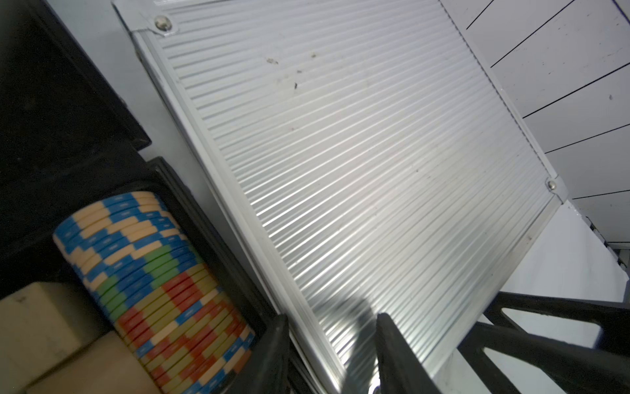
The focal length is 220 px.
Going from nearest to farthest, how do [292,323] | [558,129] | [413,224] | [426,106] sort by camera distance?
[292,323]
[413,224]
[426,106]
[558,129]

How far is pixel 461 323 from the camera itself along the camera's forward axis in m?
0.101

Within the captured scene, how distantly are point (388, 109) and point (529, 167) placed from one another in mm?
114

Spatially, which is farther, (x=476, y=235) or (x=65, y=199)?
(x=476, y=235)

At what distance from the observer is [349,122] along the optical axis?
0.352 feet

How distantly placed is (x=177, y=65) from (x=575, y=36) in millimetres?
390

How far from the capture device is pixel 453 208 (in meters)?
0.116

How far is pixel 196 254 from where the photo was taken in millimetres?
110

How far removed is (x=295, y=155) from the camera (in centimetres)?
9.6

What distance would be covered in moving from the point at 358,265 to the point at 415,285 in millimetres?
29

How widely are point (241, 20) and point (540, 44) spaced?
356 millimetres

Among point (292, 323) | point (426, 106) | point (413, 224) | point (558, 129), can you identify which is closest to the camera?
point (292, 323)

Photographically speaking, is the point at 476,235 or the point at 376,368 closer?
the point at 376,368

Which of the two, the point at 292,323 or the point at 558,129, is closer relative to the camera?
the point at 292,323

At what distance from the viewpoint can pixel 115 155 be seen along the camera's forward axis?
0.102 meters

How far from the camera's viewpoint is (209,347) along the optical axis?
0.092 meters

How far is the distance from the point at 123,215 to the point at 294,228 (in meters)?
0.074

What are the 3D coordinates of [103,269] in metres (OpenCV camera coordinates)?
(-0.084, 0.027, 0.091)

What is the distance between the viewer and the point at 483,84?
0.149 metres

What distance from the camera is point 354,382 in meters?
0.081

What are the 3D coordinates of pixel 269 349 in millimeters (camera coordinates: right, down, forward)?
(-14, 46, 71)

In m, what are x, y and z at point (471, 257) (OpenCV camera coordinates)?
(0.081, 0.030, 0.112)

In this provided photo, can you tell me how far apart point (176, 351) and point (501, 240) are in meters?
0.167
